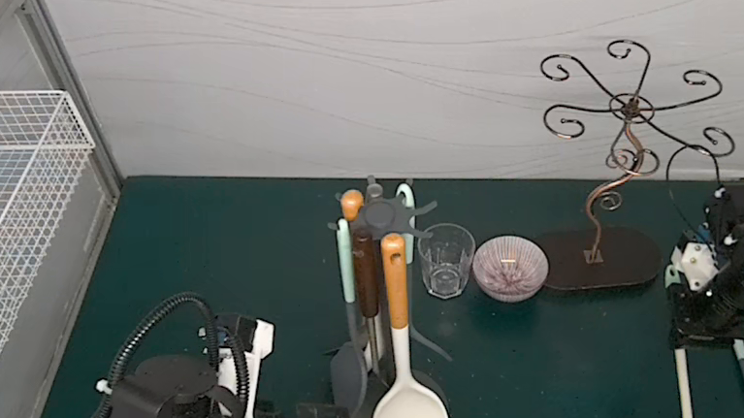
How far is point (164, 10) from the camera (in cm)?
101.3
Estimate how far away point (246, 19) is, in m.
1.030
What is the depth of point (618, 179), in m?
0.982
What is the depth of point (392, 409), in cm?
80.4
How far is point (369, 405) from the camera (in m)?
0.804
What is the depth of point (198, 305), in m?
0.549
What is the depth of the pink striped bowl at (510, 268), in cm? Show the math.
Physical size: about 11.0 cm
Endpoints: (484, 242), (536, 294)
Apparent size = sqrt((536 - 484)^2 + (294 - 242)^2) = 74 px
Focal length: about 710 px
Depth = focal length * physical size / apparent size = 710 * 11.0 / 74 = 105.5 cm
